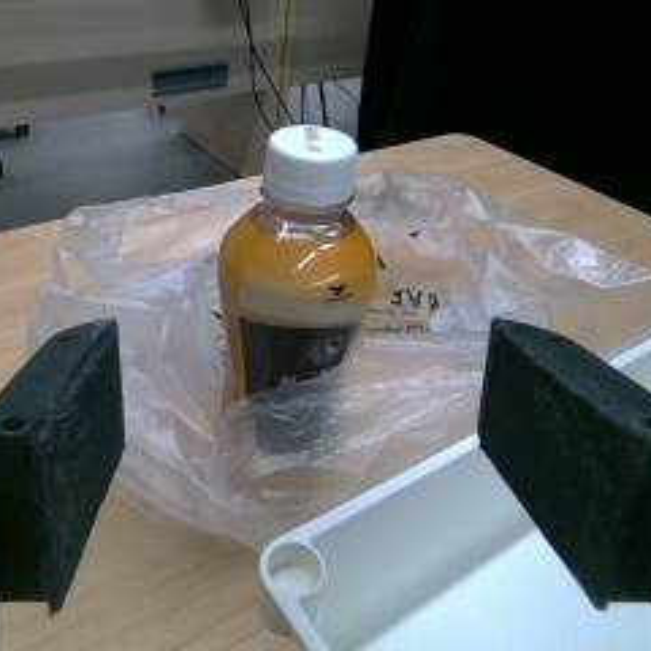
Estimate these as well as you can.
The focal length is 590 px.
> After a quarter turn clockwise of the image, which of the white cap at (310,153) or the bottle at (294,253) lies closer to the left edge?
The bottle.
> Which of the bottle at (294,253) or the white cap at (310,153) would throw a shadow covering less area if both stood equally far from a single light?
The white cap.
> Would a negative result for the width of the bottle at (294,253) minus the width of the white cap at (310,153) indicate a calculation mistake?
Yes.
